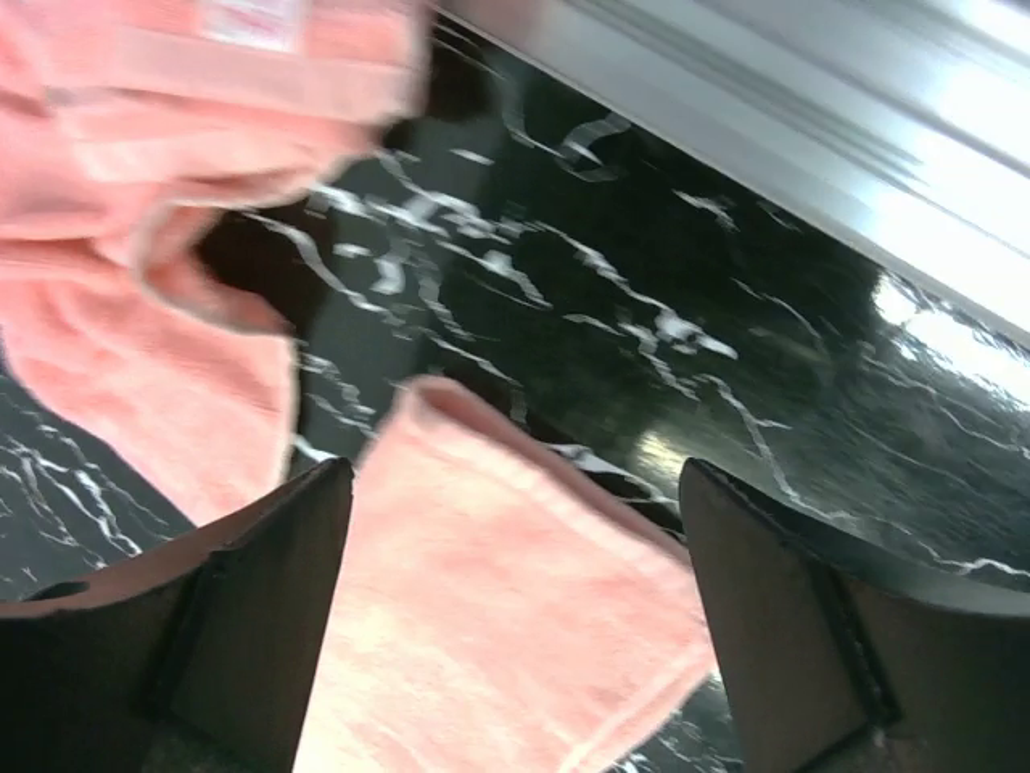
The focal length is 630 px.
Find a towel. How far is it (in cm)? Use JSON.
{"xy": [517, 620], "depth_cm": 28.8}
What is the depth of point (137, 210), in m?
0.277
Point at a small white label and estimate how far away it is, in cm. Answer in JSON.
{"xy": [266, 24], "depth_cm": 19.1}
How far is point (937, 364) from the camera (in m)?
0.193
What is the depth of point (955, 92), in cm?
16.8
